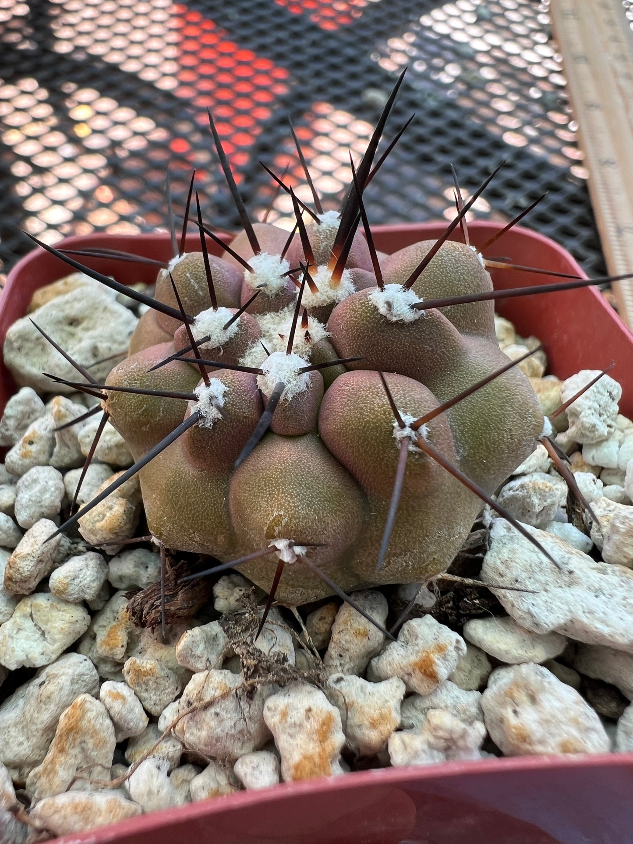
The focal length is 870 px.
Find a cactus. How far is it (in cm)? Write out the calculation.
Pixel: (321, 398)
Opposite edges: (68, 381), (528, 386)
Size in pixels = sqrt((528 - 68)**2 + (386 - 381)**2) = 460 px
Physical size ~ 5.3 cm
Distance = focal length * physical size / size in pixels = 870 * 5.3 / 460 = 10.0 cm
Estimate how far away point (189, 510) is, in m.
0.101
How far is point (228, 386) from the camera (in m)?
0.095
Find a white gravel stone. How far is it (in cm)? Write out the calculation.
Pixel: (539, 714)
Opposite edges: (484, 692), (610, 744)
Size in pixels = sqrt((610 - 484)**2 + (744 - 692)**2) = 136 px
Physical size ~ 1.5 cm
Distance = focal length * physical size / size in pixels = 870 * 1.5 / 136 = 9.6 cm
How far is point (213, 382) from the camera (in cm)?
9.4
